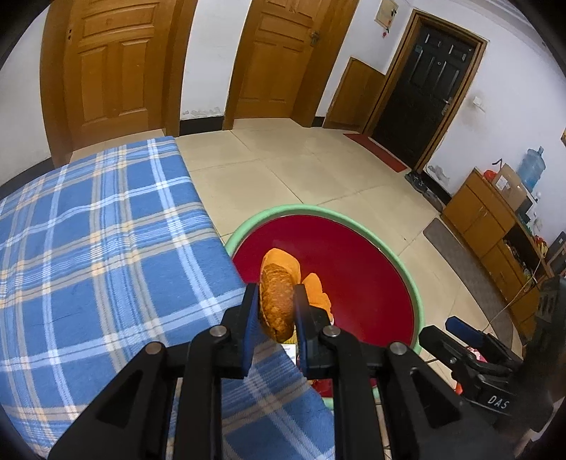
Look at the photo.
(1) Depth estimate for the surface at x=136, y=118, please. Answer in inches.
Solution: 45.4 inches
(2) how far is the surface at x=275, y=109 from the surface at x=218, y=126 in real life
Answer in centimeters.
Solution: 71.0 centimeters
